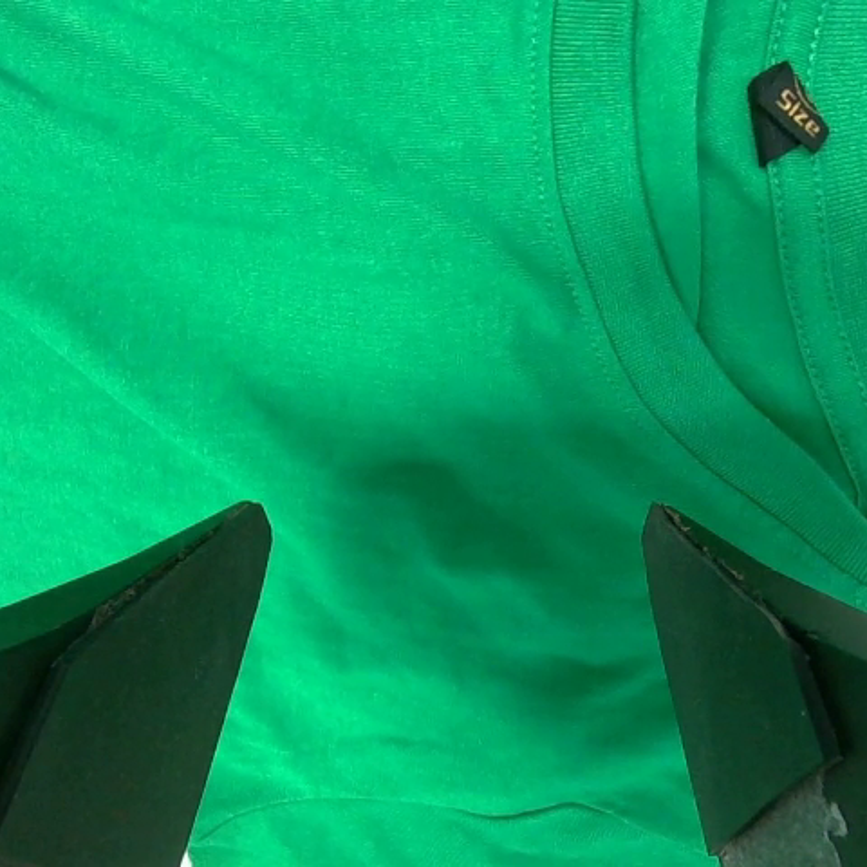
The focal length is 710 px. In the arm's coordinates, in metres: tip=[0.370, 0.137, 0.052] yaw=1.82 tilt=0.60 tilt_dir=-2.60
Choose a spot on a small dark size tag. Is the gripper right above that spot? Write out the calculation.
Small dark size tag: pixel (786, 118)
Where the gripper would land: (489, 464)
Offset right in the image ≈ 0.061 m
Offset up in the image ≈ 0.081 m
Image right, in the arm's axes = (cos(yaw), sin(yaw)) = (cos(1.82), sin(1.82)) = (-0.247, 0.969)
Image up, in the arm's axes = (-sin(yaw), cos(yaw)) = (-0.969, -0.247)
Move = offset right * image right + offset up * image up = 0.061 * (-0.247, 0.969) + 0.081 * (-0.969, -0.247) = (-0.094, 0.039) m
Goal = tip + move = (0.370, 0.137) + (-0.094, 0.039) = (0.276, 0.176) m
Length of the move = sqrt((-0.094)^2 + 0.039^2) = 0.102 m
Lined up (within 0.02 m)? 0.102 >= 0.02, so no
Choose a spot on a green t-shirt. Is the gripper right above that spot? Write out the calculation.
Green t-shirt: pixel (450, 280)
Where the gripper would land: (489, 464)
Offset right in the image ≈ -0.010 m
Offset up in the image ≈ 0.047 m
Image right, in the arm's axes = (cos(yaw), sin(yaw)) = (cos(1.82), sin(1.82)) = (-0.247, 0.969)
Image up, in the arm's axes = (-sin(yaw), cos(yaw)) = (-0.969, -0.247)
Move = offset right * image right + offset up * image up = -0.010 * (-0.247, 0.969) + 0.047 * (-0.969, -0.247) = (-0.043, -0.021) m
Goal = tip + move = (0.370, 0.137) + (-0.043, -0.021) = (0.327, 0.116) m
Length of the move = sqrt((-0.043)^2 + (-0.021)^2) = 0.048 m
Lined up (within 0.02 m)? 0.048 >= 0.02, so no
